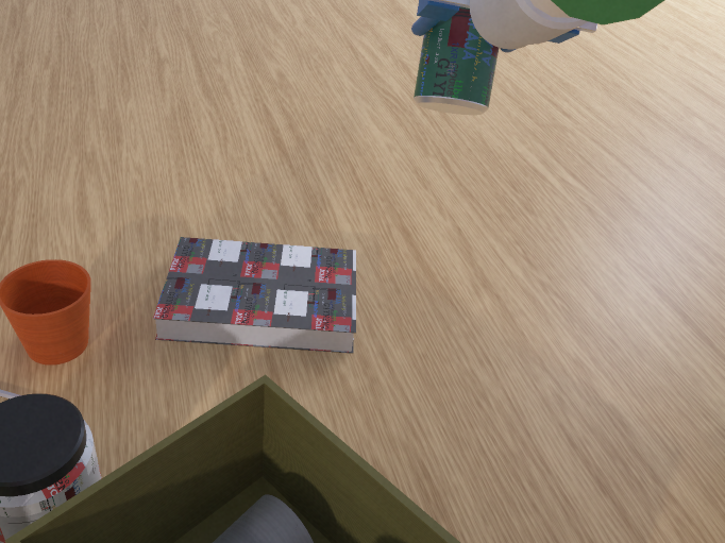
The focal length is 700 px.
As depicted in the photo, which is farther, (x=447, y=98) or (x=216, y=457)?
(x=447, y=98)

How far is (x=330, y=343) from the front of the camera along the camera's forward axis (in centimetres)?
72.1

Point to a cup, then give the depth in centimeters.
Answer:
[46,295], 69.4 centimeters

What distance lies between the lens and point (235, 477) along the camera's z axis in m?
0.566

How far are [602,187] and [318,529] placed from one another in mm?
706

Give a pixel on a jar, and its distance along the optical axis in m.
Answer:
(26, 463), 0.473 m

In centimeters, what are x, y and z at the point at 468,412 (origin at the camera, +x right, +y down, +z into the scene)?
(10.2, 13.7, 68.2)

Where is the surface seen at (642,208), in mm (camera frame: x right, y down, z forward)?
(402, -90, 1013)

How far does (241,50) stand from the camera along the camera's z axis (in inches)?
52.21

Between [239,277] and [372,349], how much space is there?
0.535 feet

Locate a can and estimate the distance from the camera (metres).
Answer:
[456, 50], 0.579 metres

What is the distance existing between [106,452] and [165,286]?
0.629ft

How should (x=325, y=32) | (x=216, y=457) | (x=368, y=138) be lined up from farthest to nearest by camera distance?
(x=325, y=32)
(x=368, y=138)
(x=216, y=457)

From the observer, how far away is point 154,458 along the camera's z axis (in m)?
0.471

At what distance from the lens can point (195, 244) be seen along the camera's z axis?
79.5 cm

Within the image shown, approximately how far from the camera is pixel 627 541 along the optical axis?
1.938 feet

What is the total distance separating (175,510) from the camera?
524 mm

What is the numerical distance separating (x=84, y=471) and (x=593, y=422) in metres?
0.464

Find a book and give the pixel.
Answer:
(259, 295)

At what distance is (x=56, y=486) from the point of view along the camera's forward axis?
481 mm
